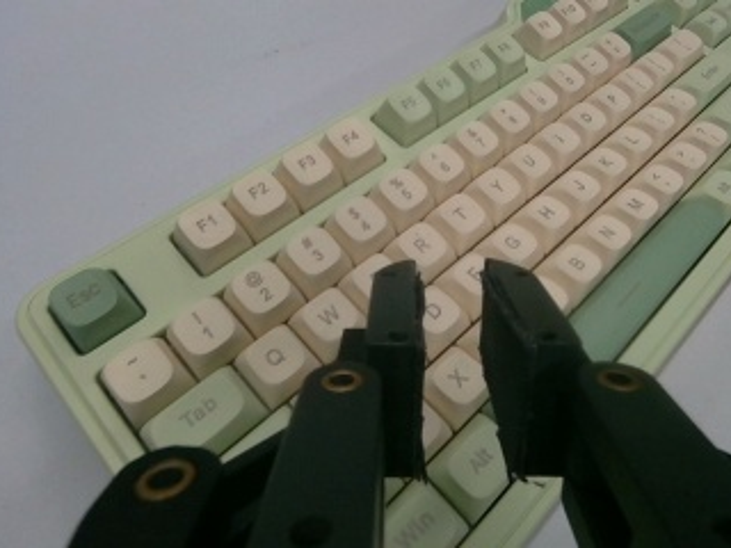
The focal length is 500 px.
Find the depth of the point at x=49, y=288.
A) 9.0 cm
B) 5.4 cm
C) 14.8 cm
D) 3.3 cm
C
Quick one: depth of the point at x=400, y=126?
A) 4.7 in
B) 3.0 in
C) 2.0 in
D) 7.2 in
D
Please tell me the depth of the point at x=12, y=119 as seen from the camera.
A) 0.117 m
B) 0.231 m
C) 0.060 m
B
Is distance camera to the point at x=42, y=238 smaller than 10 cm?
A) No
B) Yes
A
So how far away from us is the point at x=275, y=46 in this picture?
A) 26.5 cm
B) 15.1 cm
A
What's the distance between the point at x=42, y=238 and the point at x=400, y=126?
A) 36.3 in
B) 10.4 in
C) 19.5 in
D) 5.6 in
D
